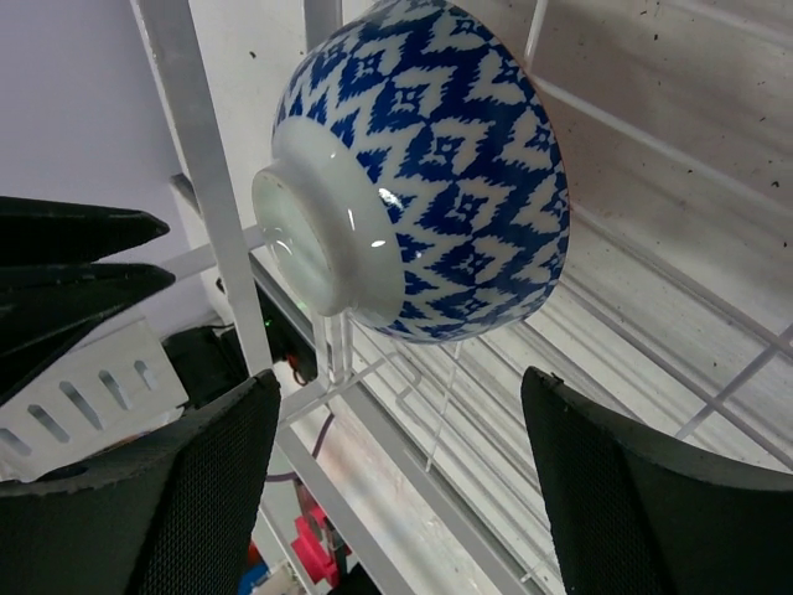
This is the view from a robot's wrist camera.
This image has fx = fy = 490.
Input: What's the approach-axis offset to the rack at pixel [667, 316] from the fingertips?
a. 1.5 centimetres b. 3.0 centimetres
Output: b.
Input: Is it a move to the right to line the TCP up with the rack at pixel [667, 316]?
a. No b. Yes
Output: b.
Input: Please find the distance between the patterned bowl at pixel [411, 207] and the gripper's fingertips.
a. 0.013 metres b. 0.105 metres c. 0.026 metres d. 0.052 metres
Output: d.
